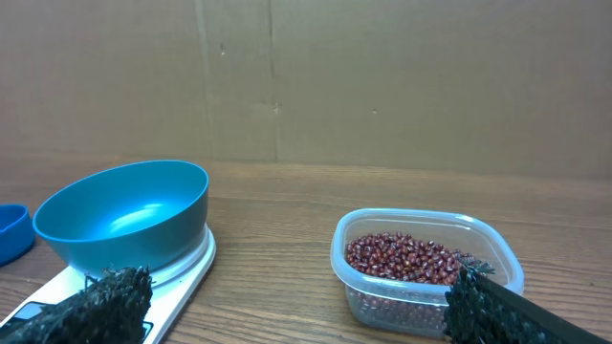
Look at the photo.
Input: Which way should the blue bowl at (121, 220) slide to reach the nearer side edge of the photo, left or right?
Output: Left
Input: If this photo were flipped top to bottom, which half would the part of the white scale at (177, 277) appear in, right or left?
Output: Left
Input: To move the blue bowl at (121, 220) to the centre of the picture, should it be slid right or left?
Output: Right
